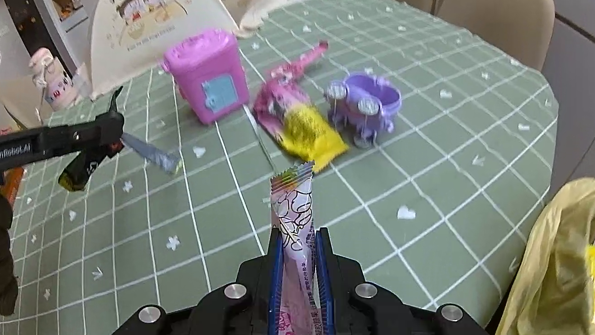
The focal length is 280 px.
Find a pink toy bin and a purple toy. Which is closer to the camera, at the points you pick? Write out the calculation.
Pink toy bin: at (205, 64), depth ≈ 27.4 cm
Purple toy: at (363, 101), depth ≈ 24.1 cm
Compare the depths: 24.1 < 27.4
Closer: purple toy
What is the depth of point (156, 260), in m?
0.22
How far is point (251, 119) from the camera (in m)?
0.32
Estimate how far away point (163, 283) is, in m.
0.21
